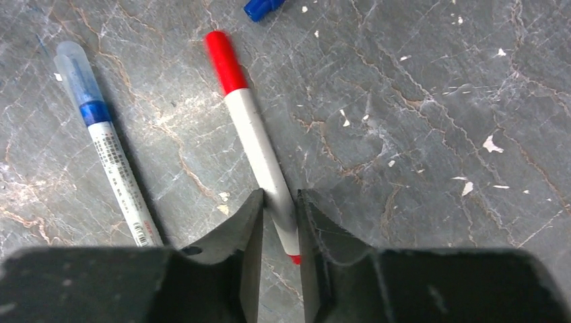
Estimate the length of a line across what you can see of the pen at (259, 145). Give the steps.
True size ≈ 1.3 cm
Opposite edges: (245, 151), (269, 142)
Size in pixels = √((269 − 245)² + (151 − 142)²) = 26 px
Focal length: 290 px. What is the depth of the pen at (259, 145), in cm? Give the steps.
Depth = focal length × true size ÷ size in pixels = 290 × 1.3 ÷ 26 = 14.5 cm
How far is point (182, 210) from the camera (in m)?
0.156
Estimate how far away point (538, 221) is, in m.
0.152
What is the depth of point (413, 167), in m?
0.151
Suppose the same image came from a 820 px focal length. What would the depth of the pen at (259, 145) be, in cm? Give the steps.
Depth = focal length × true size ÷ size in pixels = 820 × 1.3 ÷ 26 = 41.0 cm
